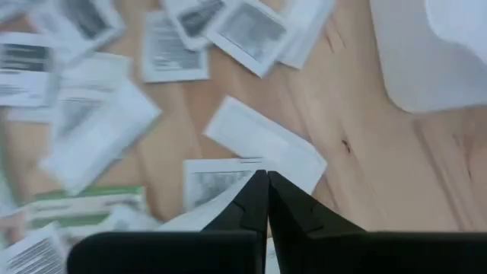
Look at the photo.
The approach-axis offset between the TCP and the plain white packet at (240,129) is 7 centimetres.
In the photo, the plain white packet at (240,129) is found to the left of the gripper.
